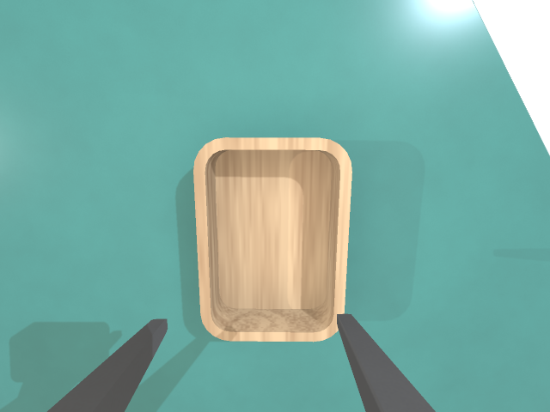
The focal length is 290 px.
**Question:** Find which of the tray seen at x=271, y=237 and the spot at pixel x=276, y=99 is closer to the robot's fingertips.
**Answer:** The tray seen at x=271, y=237.

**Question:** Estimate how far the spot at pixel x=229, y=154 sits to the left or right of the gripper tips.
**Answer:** 23 mm to the left.

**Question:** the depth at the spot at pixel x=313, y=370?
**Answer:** 245 mm.

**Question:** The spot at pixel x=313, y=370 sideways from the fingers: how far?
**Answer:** 42 mm to the right.

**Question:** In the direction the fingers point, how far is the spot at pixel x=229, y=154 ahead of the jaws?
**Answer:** 107 mm.

